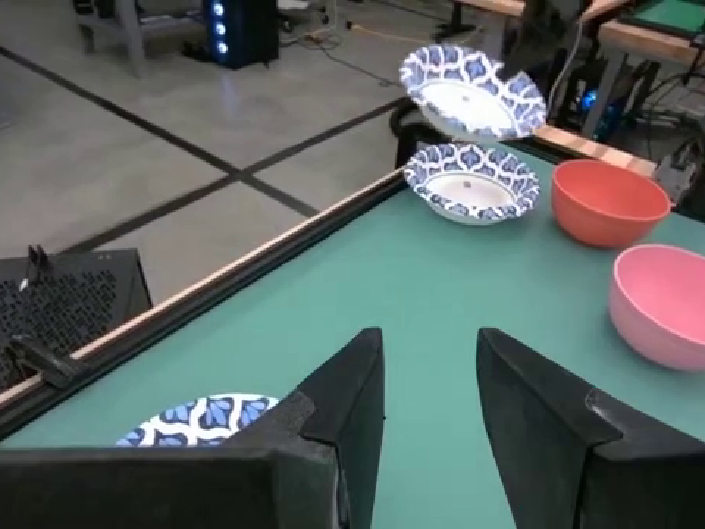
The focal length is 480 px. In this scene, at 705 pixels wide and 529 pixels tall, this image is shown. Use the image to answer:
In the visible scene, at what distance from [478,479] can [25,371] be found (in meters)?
0.377

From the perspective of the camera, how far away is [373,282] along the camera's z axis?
55.7cm

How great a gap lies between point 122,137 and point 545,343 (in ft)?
7.893

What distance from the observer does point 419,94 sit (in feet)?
1.850

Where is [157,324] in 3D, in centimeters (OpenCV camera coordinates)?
(-18.1, 5.6, 45.9)

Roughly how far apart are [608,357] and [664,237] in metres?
0.283

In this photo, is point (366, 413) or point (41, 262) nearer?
point (366, 413)

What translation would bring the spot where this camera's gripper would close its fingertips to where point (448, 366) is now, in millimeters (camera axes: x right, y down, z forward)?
(77, 80, 352)

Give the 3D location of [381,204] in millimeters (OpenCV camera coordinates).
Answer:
(43, -87, 696)

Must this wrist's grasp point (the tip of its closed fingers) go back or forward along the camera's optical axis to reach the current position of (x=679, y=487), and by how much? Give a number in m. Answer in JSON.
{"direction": "back", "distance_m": 0.068}

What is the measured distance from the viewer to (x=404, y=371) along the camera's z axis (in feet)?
1.486

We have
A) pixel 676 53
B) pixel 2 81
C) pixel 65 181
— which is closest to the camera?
pixel 676 53

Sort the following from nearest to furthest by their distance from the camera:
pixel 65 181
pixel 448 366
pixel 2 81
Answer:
pixel 448 366 → pixel 65 181 → pixel 2 81

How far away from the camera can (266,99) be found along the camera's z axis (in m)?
2.879

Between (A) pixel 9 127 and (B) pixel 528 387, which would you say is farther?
(A) pixel 9 127

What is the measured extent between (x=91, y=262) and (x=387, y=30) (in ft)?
11.935

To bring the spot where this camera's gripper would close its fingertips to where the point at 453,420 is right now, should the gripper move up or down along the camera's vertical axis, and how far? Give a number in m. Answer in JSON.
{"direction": "down", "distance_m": 0.117}

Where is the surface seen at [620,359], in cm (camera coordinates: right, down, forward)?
(28.1, 9.9, 47.6)

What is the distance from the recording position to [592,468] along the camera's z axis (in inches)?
2.18

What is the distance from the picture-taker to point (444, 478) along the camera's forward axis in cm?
36.7

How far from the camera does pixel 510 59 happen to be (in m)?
0.619

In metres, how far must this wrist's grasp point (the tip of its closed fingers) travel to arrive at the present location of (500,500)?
0.309

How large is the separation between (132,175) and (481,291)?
1925 mm

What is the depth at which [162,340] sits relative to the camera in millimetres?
465

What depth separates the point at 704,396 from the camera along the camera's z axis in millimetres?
440

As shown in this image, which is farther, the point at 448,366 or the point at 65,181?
the point at 65,181

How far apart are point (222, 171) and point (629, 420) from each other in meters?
2.219
